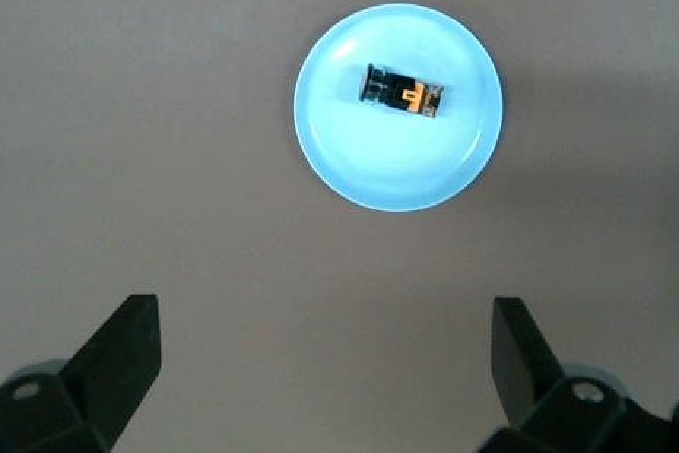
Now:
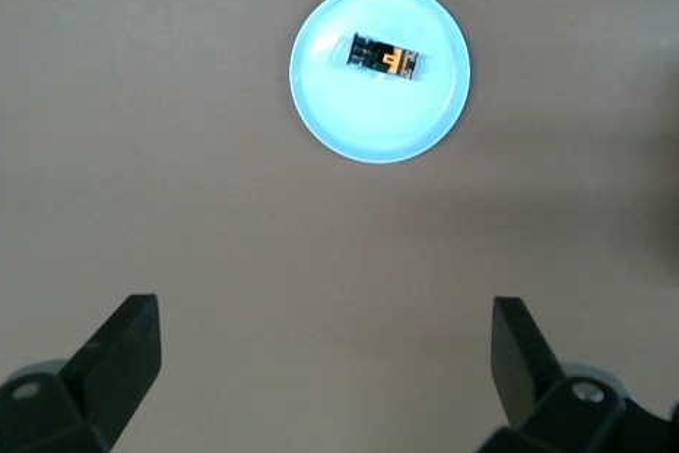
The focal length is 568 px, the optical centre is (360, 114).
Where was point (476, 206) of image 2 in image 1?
[508, 258]
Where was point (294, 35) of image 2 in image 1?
[298, 65]
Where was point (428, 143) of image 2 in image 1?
[454, 189]
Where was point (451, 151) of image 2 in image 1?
[480, 195]
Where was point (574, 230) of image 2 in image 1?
[619, 283]
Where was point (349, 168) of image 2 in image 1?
[363, 216]
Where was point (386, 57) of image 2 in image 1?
[405, 93]
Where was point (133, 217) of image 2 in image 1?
[118, 270]
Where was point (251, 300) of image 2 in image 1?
[253, 362]
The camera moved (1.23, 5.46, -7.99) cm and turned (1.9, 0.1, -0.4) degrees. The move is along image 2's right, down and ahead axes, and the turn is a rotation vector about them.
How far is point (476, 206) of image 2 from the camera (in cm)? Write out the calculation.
Same point in image 1: (508, 258)
Lens distortion: small
Corrected for the turn = (508, 258) rotated by (-1.9, -0.1, 0.4) degrees = (507, 279)
Disparity in y = 279 − 206 = 73 px
Pixels from centre = 279 − 114 = 165 px
Depth = (focal length × move down − pixels from centre × move ahead) / disparity = (568 × 5.46 − 165 × (-7.99)) / 73 = (3101.28 − (-1318.35)) / 73 = 4419.63 / 73 = 60.5 cm
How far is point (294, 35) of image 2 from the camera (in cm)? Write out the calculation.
Same point in image 1: (298, 65)
Lens distortion: small
Corrected for the turn = (298, 65) rotated by (-1.9, -0.1, 0.4) degrees = (297, 83)
Disparity in y = 83 − 35 = 48 px
Pixels from centre = 83 − 114 = -31 px
Depth = (focal length × move down − pixels from centre × move ahead) / disparity = (568 × 5.46 − (-31) × (-7.99)) / 48 = (3101.28 − 247.69) / 48 = 2853.59 / 48 = 59.4 cm
